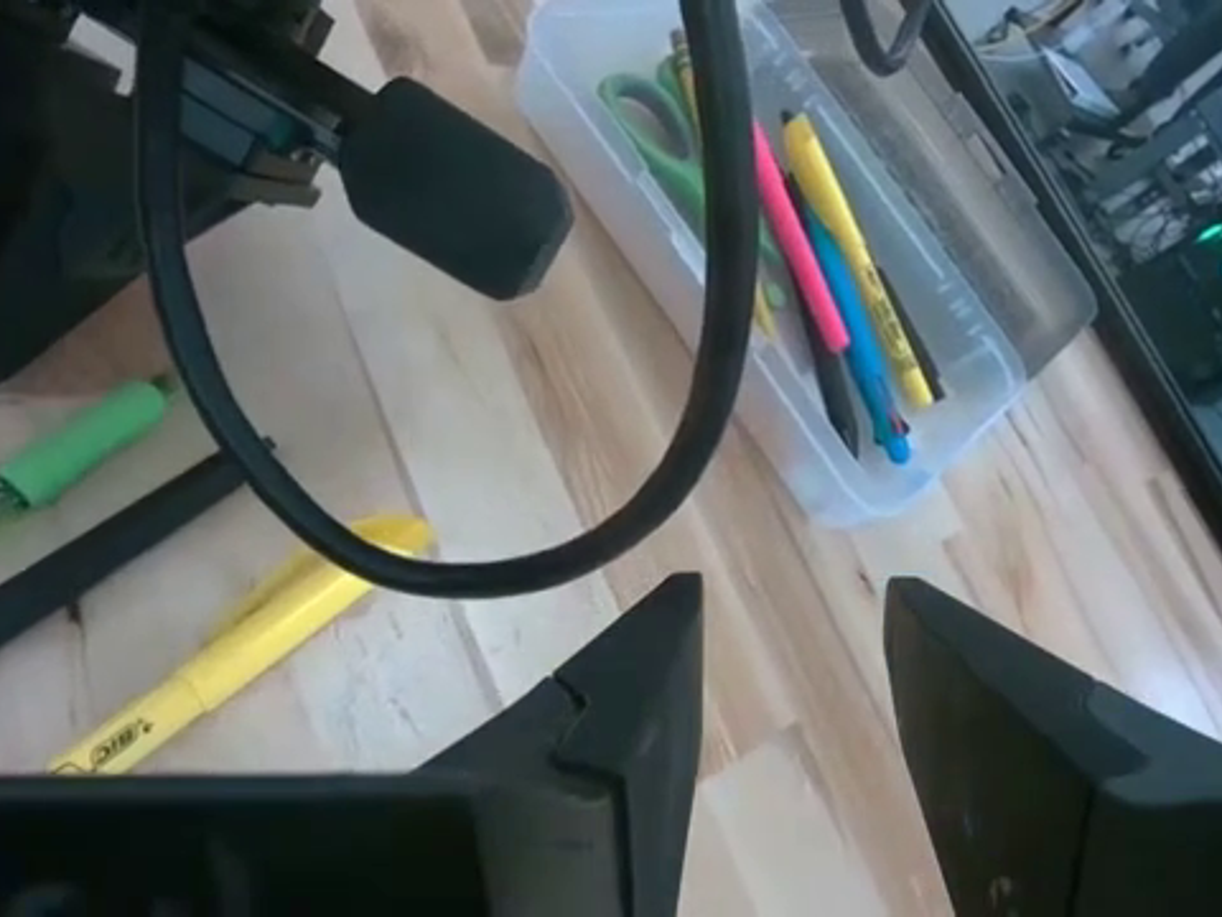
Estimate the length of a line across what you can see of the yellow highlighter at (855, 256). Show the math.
Real size ≈ 13.9 cm
Edge pixels: (784, 113), (928, 403)
Apparent size = √((928 - 784)² + (403 - 113)²) = 324 px
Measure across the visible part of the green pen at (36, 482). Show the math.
Real size ≈ 1.2 cm
Edge pixels: (16, 453), (51, 503)
Apparent size = √((51 - 16)² + (503 - 453)²) = 61 px
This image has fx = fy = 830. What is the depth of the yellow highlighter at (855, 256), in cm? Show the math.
Depth = focal length × real size / apparent size = 830 × 13.9 / 324 = 35.6 cm
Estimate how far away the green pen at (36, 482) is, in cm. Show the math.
Depth = focal length × real size / apparent size = 830 × 1.2 / 61 = 16.3 cm
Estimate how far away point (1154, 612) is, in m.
0.419
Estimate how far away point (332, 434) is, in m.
0.215
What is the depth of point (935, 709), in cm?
8.7
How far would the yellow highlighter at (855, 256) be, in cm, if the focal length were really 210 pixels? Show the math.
Depth = focal length × real size / apparent size = 210 × 13.9 / 324 = 9.0 cm
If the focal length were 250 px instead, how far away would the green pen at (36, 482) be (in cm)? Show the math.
Depth = focal length × real size / apparent size = 250 × 1.2 / 61 = 4.9 cm
